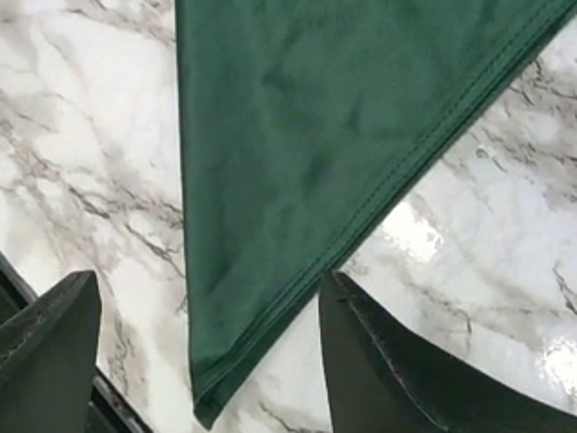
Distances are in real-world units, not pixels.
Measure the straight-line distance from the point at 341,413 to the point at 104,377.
~28.3 cm
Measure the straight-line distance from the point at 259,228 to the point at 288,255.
~1.8 cm
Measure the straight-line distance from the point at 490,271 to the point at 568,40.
~9.0 cm
